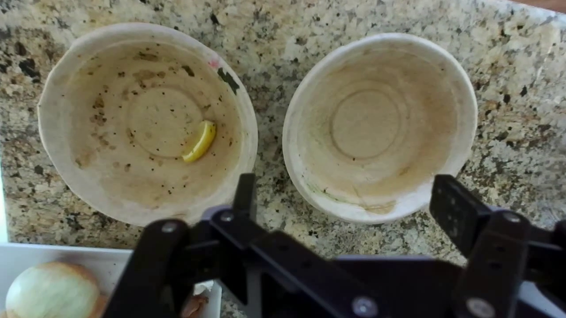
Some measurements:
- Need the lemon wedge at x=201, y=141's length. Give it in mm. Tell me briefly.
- Around 54mm, longest side.
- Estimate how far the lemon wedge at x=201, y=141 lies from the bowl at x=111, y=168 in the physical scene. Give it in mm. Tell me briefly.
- 107mm
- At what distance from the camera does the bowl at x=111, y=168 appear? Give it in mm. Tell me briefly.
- 364mm.
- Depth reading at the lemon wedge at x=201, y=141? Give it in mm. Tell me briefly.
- About 361mm from the camera.
